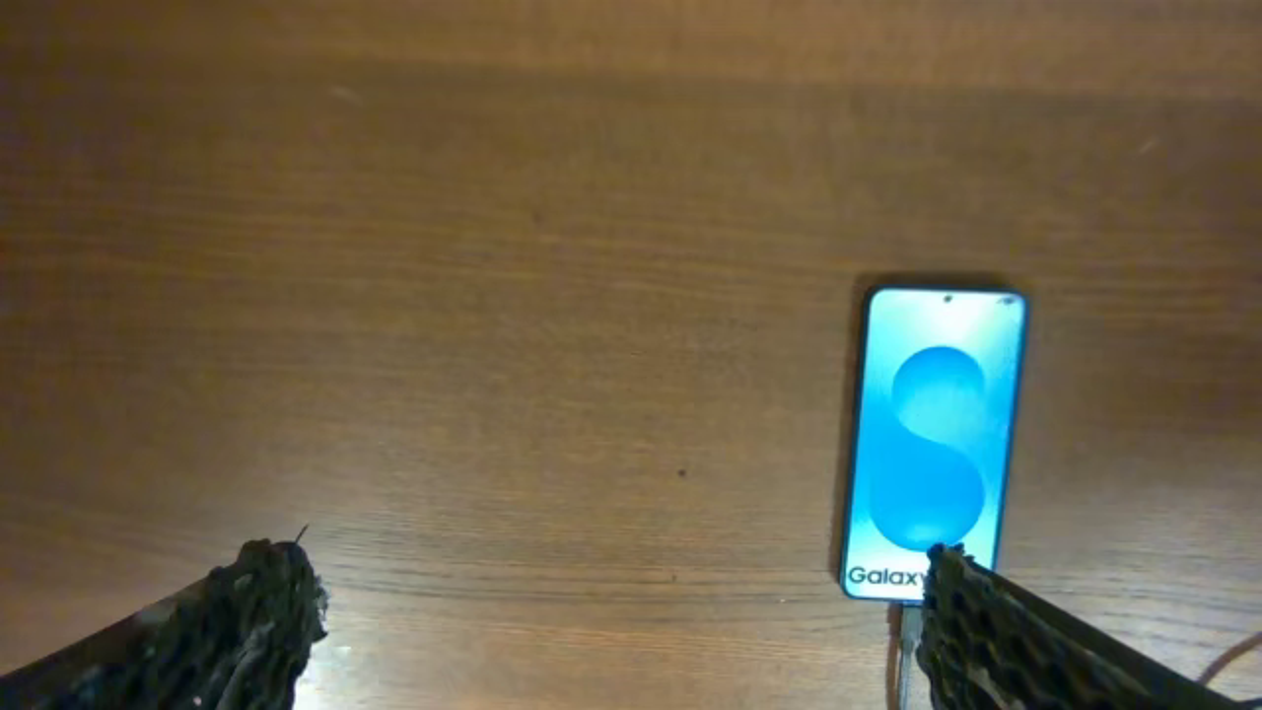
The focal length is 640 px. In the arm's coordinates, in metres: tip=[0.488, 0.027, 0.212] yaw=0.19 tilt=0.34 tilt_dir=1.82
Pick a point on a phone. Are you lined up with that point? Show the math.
Phone: pixel (943, 334)
Going straight down, the gripper lands at: (640, 369)
Gap right in the picture ≈ 0.144 m
Gap up in the picture ≈ 0.019 m
Picture right, in the arm's axes = (cos(yaw), sin(yaw)) = (cos(0.19), sin(0.19)) = (0.982, 0.189)
Picture up, in the arm's axes = (-sin(yaw), cos(yaw)) = (-0.189, 0.982)
Move = gap right · picture right + gap up · picture up = 0.144 · (0.982, 0.189) + 0.019 · (-0.189, 0.982) = (0.138, 0.046) m
New position = tip + move = (0.488, 0.027) + (0.138, 0.046) = (0.626, 0.073) m
Length of the move = √(0.138² + 0.046²) = 0.145 m
Lined up (within 0.02 m)? 0.145 ≥ 0.02, so no
